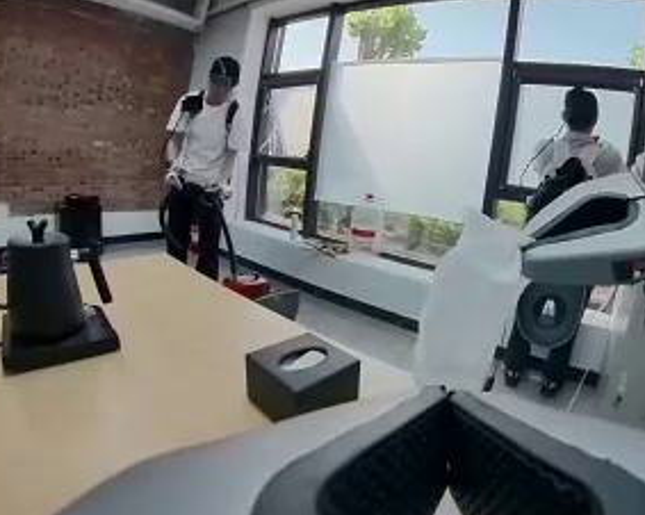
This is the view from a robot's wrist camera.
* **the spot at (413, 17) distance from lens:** 2.343 m
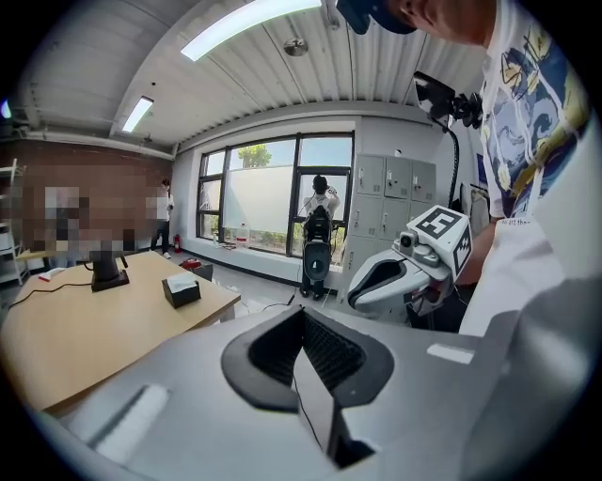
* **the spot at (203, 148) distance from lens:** 2.678 m
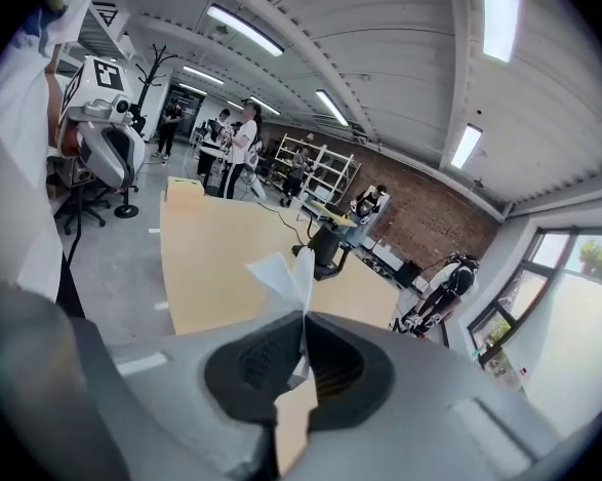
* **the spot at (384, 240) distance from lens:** 3.694 m
